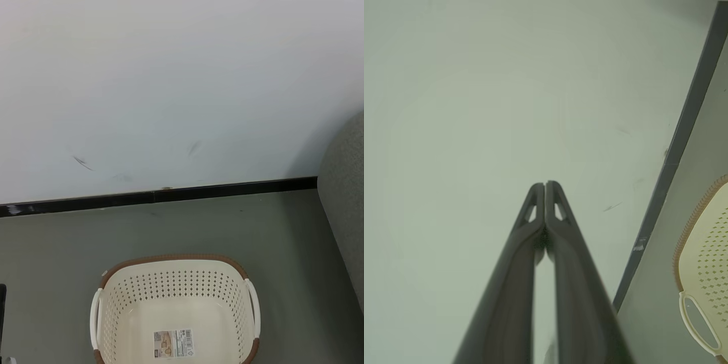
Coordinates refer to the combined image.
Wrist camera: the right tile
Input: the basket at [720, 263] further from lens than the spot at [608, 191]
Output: No.
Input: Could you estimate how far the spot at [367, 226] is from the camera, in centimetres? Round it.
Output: Approximately 63cm.
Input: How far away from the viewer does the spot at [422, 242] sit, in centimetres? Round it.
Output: Approximately 69cm.
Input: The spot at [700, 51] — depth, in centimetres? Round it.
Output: Approximately 52cm.
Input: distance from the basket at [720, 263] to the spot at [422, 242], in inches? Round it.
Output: Approximately 28in.
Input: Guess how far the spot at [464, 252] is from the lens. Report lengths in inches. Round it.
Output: Approximately 29in.
